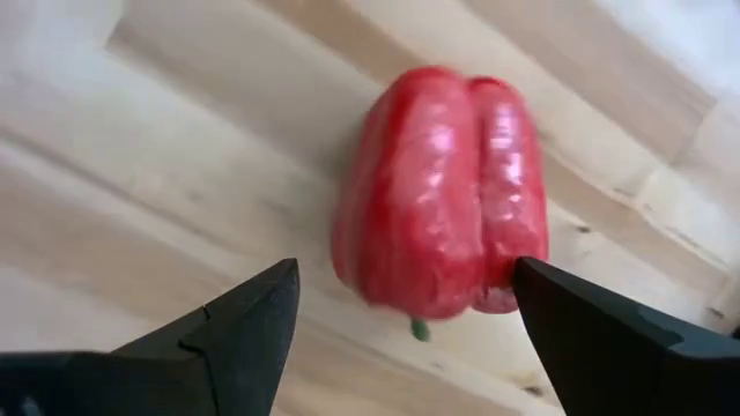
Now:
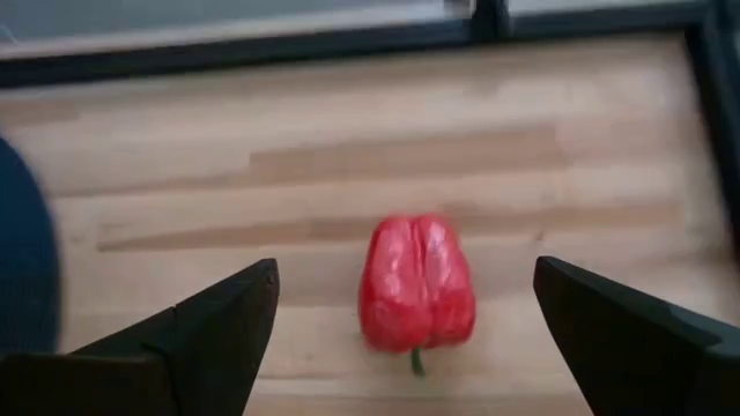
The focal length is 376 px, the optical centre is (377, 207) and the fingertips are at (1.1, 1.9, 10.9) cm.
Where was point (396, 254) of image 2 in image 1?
[440, 154]
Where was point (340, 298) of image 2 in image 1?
[285, 141]
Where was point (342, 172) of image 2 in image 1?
out of view
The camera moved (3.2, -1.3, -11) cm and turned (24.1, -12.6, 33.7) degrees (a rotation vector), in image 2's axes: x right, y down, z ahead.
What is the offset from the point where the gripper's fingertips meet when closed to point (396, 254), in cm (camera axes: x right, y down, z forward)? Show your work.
Match in image 1: (440, 154)
Lens distortion: small
Without the rotation = (440, 154) rotated by (-24.1, 12.6, -33.7) degrees = (531, 254)
Parallax in x = 531 - 396 = 135 px
Pixels from centre = 531 - 377 = 154 px
Depth = (focal length × move right - pixels from centre × move ahead) / parallax = (376 × 3.2 - 154 × (-11)) / 135 = (1203.2 - (-1694)) / 135 = 2897.2 / 135 = 21.5 cm
Right of the camera = (x - centre x) × depth / focal length = (396 - 377) × 21.5 / 376 = 1.1 cm
Down from the camera = (y - centre y) × depth / focal length = (254 - 207) × 21.5 / 376 = 2.7 cm
Offset = (right, down, depth) - fingertips = (1.1, 2.7, 21.5) - (1.1, 1.9, 10.9) = (0.0, 0.8, 10.6) cm
Between the fingers? no
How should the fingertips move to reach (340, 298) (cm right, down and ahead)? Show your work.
Match in image 1: (285, 141)
Lens distortion: small
Without the rotation = (285, 141) rotated by (-24.1, 12.6, -33.7) degrees = (389, 332)
Parallax in x = 389 - 340 = 49 px
Pixels from centre = 389 - 377 = 12 px
Depth = (focal length × move right - pixels from centre × move ahead) / parallax = (376 × 3.2 - 12 × (-11)) / 49 = (1203.2 - (-132)) / 49 = 1335.2 / 49 = 27.2 cm
Right of the camera = (x - centre x) × depth / focal length = (340 - 377) × 27.2 / 376 = -2.7 cm
Down from the camera = (y - centre y) × depth / focal length = (298 - 207) × 27.2 / 376 = 6.6 cm
Offset = (right, down, depth) - fingertips = (-2.7, 6.6, 27.2) - (1.1, 1.9, 10.9) = (-3.8, 4.7, 16.3) cm
Between the fingers? no
